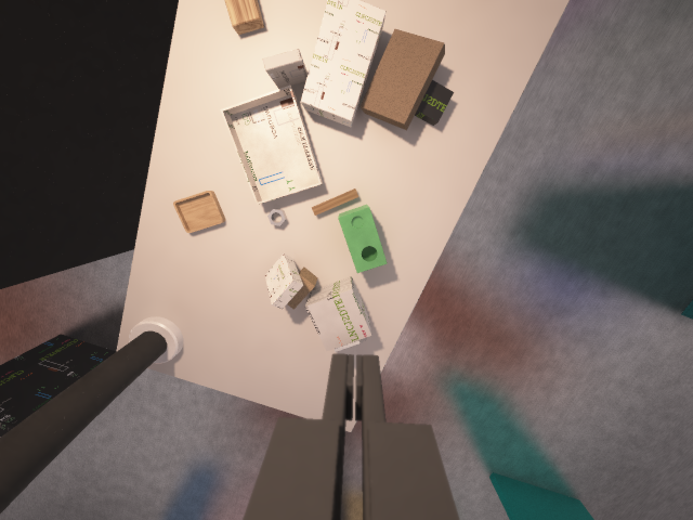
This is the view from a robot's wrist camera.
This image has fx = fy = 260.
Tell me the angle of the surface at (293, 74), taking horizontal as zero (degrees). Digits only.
90
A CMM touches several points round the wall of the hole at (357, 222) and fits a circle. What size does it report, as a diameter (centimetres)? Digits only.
1.8
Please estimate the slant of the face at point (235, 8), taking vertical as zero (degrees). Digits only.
90
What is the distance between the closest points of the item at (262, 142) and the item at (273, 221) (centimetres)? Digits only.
1.4
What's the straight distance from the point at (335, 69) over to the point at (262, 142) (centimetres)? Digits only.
14.8
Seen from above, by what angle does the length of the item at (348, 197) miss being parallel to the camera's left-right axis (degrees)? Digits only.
23
